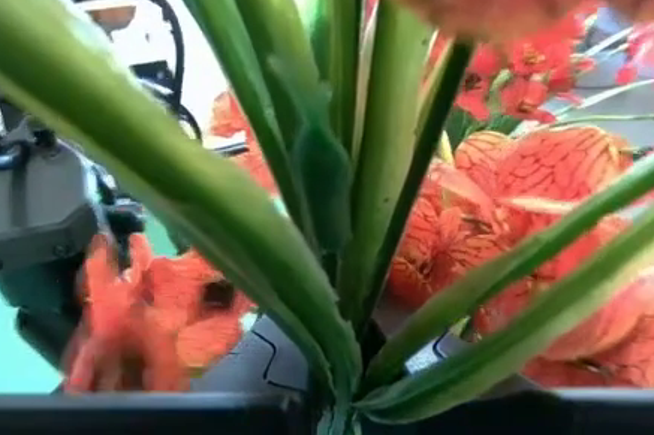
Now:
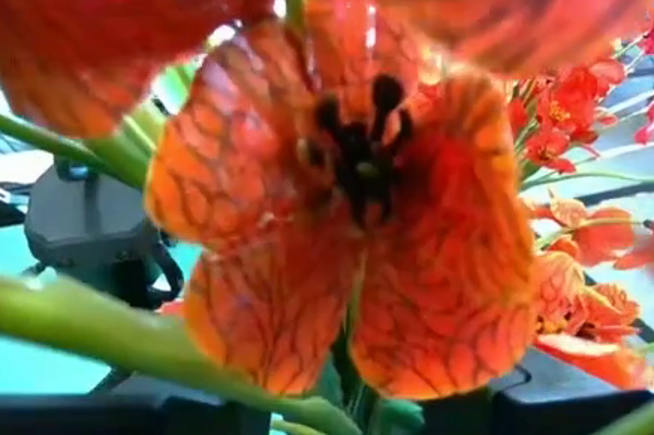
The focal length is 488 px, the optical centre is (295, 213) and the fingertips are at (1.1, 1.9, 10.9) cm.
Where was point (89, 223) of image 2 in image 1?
[15, 216]
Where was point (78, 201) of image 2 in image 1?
[4, 192]
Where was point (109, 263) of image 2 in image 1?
[45, 262]
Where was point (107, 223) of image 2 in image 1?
[35, 215]
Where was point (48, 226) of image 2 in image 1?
out of view
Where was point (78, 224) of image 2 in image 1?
[3, 219]
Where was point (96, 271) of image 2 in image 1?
[32, 272]
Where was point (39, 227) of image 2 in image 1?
out of view
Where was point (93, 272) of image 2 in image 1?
[29, 274]
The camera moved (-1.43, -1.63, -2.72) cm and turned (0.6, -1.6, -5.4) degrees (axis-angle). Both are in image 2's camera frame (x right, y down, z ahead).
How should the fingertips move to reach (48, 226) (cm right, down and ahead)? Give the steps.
Same point in image 1: out of view, so can't triangulate
Depth: about 22.3 cm
Right of the camera = (x - centre x) * depth / focal length = (48 - 295) * 22.3 / 488 = -11.3 cm
Down from the camera = (y - centre y) * depth / focal length = (226 - 213) * 22.3 / 488 = 0.6 cm
From the fingertips = (right, down, depth) - fingertips = (-11.3, 0.6, 22.3) - (1.1, 1.9, 10.9) = (-12.4, -1.3, 11.4) cm
Between the fingers? no
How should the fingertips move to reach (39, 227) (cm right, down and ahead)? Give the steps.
Same point in image 1: out of view, so can't triangulate
Depth: about 22.2 cm
Right of the camera: about -11.8 cm
Down from the camera: about 0.6 cm
From the fingertips = (right, down, depth) - fingertips = (-11.8, 0.6, 22.2) - (1.1, 1.9, 10.9) = (-12.9, -1.3, 11.3) cm
Between the fingers? no
